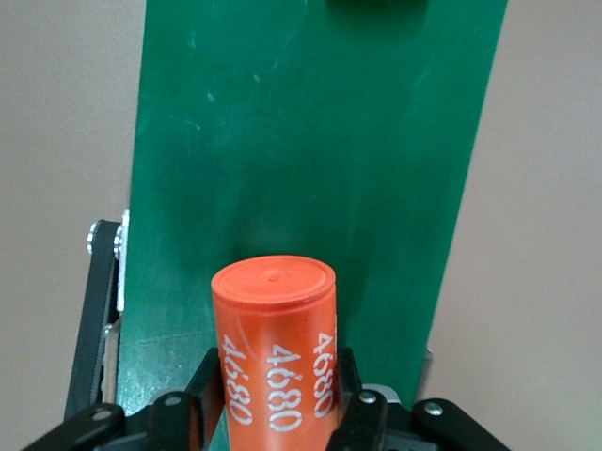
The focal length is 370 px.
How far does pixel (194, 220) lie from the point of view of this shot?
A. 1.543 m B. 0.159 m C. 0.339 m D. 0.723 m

B

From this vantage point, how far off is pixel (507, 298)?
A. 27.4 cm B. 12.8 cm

A

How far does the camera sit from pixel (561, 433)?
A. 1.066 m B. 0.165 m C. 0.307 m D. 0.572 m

C

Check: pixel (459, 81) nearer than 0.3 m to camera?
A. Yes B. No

A

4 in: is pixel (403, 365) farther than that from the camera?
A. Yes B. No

A

